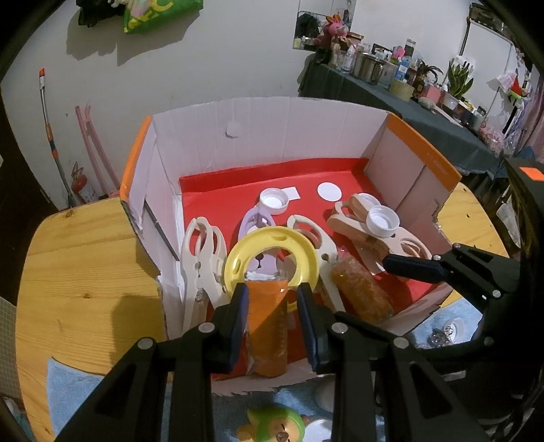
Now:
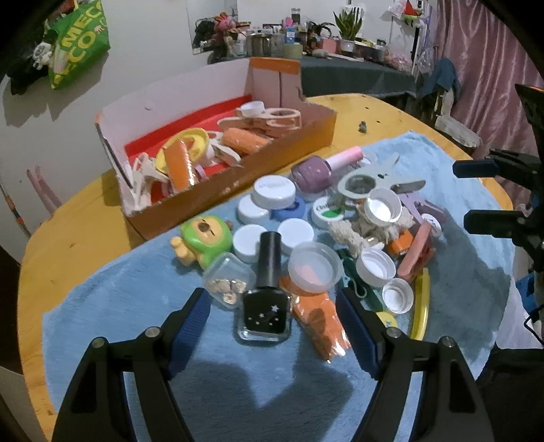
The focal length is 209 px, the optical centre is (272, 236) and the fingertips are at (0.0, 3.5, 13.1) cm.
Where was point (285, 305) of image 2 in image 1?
out of view
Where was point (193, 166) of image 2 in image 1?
[287, 326]
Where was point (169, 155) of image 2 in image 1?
[255, 298]
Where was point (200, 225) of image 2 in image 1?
[278, 435]
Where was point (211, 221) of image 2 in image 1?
[292, 428]
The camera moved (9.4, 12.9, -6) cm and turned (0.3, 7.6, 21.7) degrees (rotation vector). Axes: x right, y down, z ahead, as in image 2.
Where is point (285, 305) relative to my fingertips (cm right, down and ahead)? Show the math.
In image 1: out of view, so can't triangulate
Depth by eye ~ 12.6 cm
Right of the camera ~ 0.8 cm
Down from the camera ~ 4.4 cm
Offset = (right, down, depth) - fingertips = (0.8, 4.4, 12.6) - (0.0, 3.5, 13.1) = (0.8, 0.9, -0.5) cm
If I closed now, would that point be between the fingertips? yes
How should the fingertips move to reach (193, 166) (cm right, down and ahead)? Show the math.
In image 1: (287, 326)
Lens distortion: small
Without the rotation = (287, 326) rotated by (-0.3, -7.6, -21.7) degrees = (292, 320)
Shift in y = 320 - 166 = 154 px
Pixels from centre = 320 - 236 = 84 px
Depth = (focal length * move down - pixels from centre * move ahead) / shift = (209 * 12.9 - 84 * (-6)) / 154 = (2696.1 - (-504)) / 154 = 3200.1 / 154 = 20.8 cm
Right of the camera ~ -8.6 cm
Down from the camera ~ -7.7 cm
Offset = (right, down, depth) - fingertips = (-8.6, -7.7, 20.8) - (0.0, 3.5, 13.1) = (-8.6, -11.2, 7.7) cm
If I closed now, would that point be between the fingertips? no
